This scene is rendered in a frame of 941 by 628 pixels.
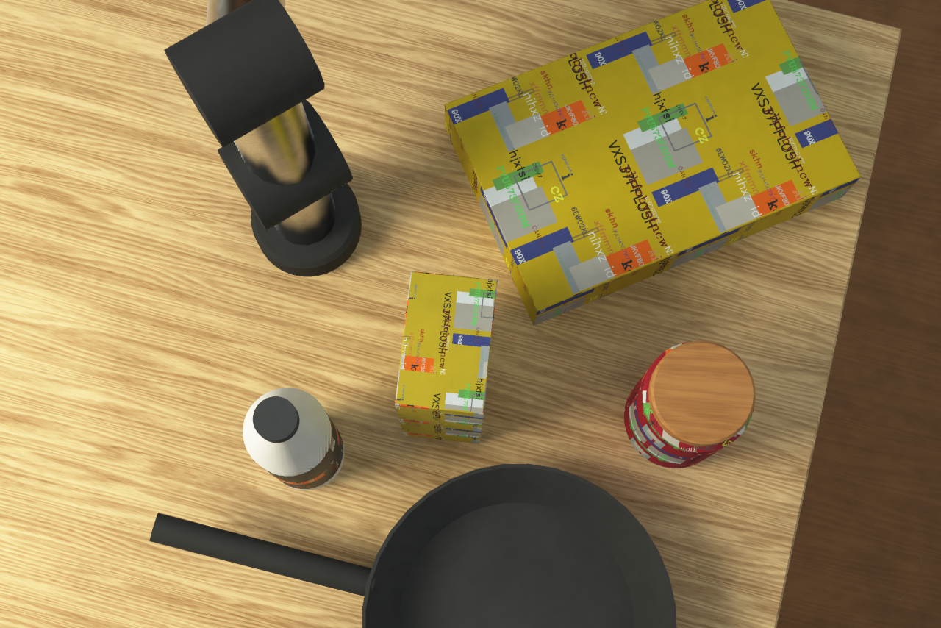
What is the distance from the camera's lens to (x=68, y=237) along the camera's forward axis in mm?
1107

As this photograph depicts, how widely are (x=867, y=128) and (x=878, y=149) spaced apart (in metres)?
0.775

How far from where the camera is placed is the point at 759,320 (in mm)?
1097

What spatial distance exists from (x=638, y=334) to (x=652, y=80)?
0.211m

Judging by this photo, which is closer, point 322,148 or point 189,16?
point 322,148

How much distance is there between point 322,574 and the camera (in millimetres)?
998

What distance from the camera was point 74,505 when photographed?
41.64 inches

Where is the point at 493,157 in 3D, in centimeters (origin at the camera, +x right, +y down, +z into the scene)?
(1.9, -12.7, 106.9)

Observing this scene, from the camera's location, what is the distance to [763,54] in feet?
3.581

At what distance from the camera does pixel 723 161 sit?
3.511ft

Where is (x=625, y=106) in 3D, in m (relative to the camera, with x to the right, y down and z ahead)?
(0.128, -0.171, 1.080)

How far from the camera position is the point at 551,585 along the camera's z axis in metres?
1.043

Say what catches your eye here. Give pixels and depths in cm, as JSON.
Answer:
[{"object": "bottle", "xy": [294, 439], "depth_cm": 90.2}, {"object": "box", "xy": [445, 357], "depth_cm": 91.9}]

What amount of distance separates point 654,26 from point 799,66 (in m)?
0.124

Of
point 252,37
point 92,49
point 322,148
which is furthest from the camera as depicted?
point 92,49

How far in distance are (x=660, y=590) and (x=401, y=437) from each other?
0.785 feet

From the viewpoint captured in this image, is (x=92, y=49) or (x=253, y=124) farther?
(x=92, y=49)

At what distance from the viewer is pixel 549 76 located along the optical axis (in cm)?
108.5
